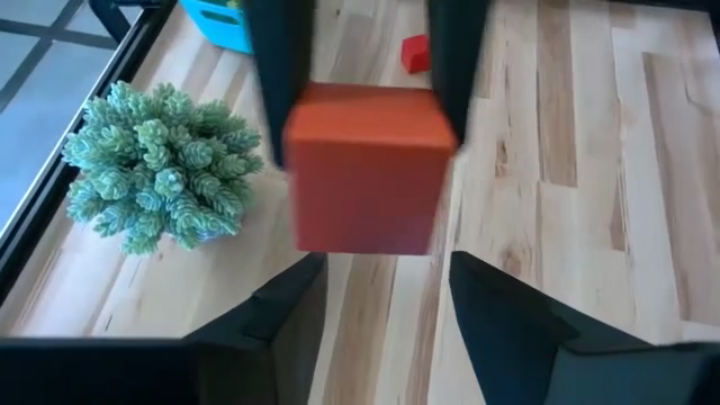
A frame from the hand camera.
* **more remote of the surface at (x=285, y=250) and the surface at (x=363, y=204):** the surface at (x=285, y=250)
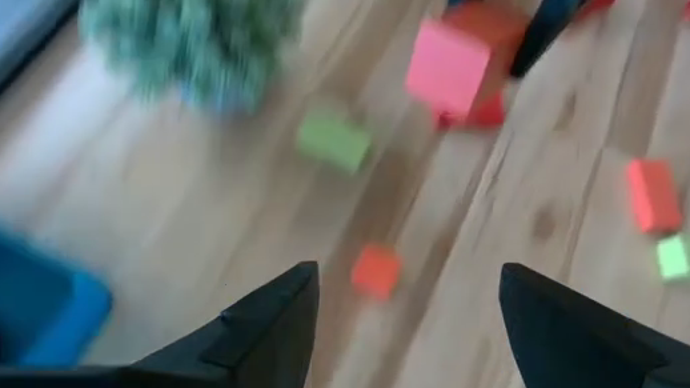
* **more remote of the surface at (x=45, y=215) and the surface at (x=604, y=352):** the surface at (x=45, y=215)
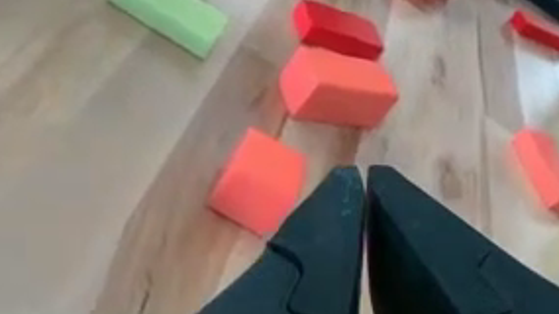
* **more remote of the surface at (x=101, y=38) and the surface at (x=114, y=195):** the surface at (x=101, y=38)
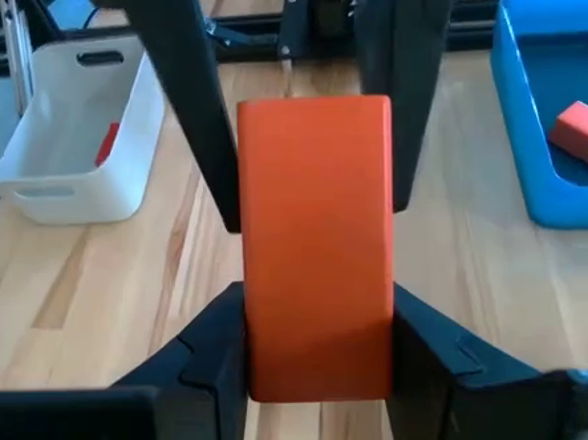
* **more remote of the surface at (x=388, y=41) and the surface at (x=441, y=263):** the surface at (x=441, y=263)
